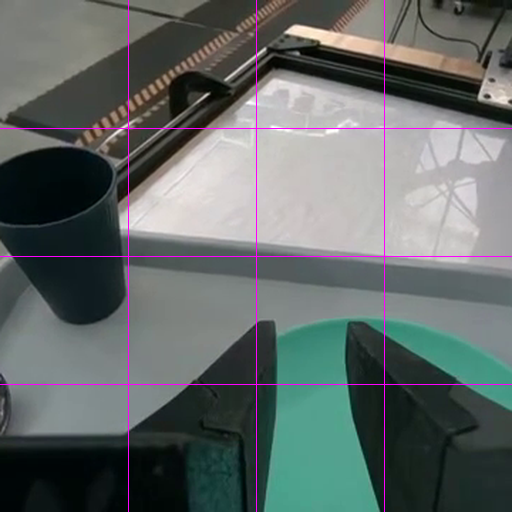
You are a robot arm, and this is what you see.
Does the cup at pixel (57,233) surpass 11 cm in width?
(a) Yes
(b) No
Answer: b
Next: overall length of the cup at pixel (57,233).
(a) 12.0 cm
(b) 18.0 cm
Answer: a
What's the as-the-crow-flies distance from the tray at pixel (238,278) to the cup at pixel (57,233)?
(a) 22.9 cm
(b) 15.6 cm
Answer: b
